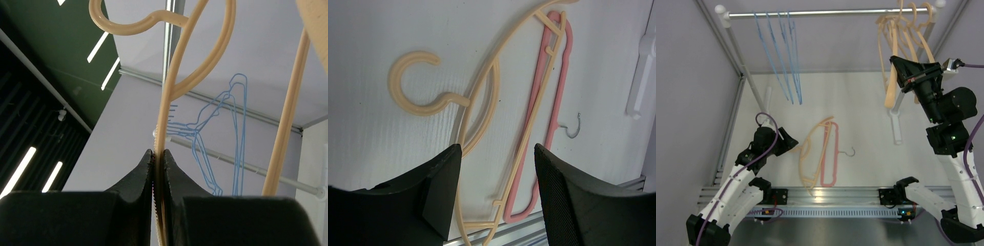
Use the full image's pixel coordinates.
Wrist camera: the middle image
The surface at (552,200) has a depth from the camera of 4 in.
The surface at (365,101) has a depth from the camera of 7 in.
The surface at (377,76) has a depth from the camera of 7 in.
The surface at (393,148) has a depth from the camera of 8 in.
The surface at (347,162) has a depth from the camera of 7 in.
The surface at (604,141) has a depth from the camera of 19 in.
